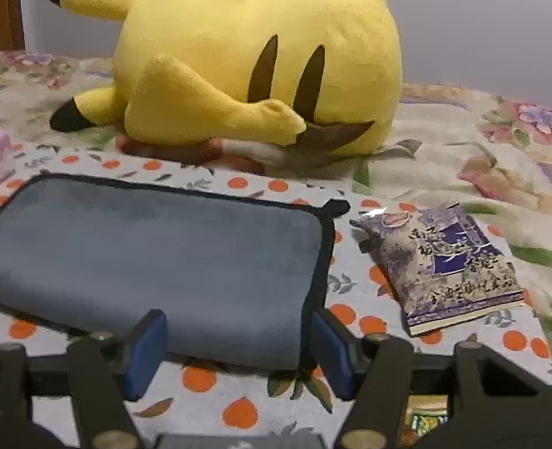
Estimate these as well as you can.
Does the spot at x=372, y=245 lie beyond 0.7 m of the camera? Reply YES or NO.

NO.

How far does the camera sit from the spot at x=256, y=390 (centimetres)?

~23.7 cm.

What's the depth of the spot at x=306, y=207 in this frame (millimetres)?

~385 mm.

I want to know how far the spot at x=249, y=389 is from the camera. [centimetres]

~23.8 cm.

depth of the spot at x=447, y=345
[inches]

~10.9 in.

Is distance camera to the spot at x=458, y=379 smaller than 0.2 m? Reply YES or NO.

YES.

